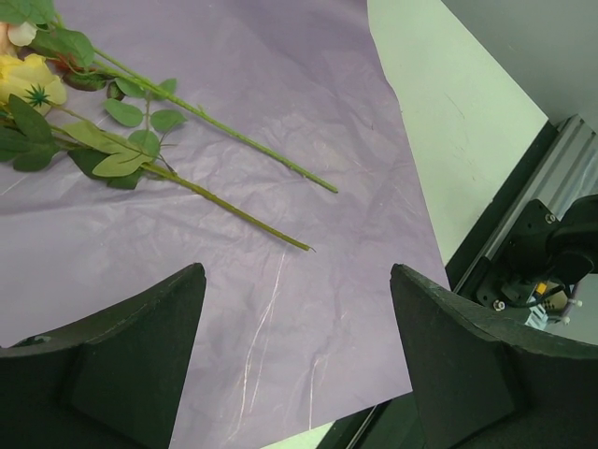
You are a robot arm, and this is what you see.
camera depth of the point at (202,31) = 44 cm.
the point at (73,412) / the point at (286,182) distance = 38 cm.
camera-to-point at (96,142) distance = 34 cm.
